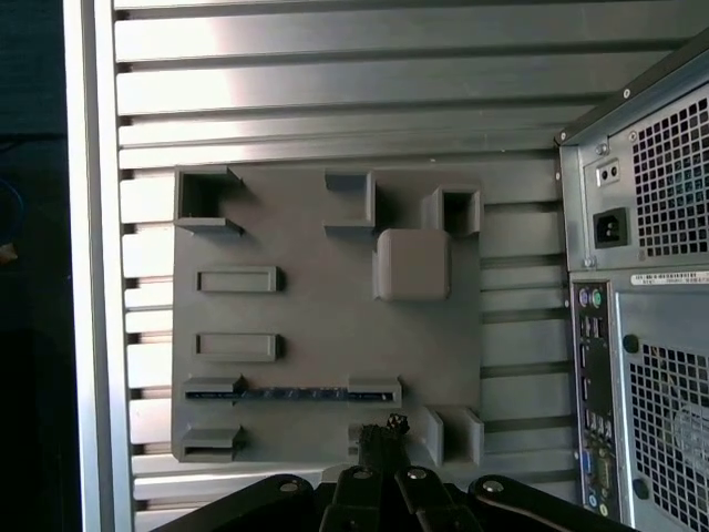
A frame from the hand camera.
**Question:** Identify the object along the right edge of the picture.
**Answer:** A computer case, seen from the back

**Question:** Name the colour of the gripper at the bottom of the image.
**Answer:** Black

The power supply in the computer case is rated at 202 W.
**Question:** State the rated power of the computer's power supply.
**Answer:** 202 W

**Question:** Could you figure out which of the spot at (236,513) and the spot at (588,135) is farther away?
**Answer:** spot at (588,135)

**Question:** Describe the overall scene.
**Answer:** A grey board with several raised holders and slots lies on a ribbed metal surface, with a thin strip resting across two of the holders. The back of a desktop computer with mesh vents and ports is visible on the right. A dark gripper reaches in from the bottom edge.

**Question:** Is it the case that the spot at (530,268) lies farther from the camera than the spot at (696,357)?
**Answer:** yes

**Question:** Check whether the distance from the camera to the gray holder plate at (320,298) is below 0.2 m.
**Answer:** no

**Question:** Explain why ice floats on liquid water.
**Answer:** Ice is less dense than liquid water because its molecules are spaced farther apart in a crystal structure.

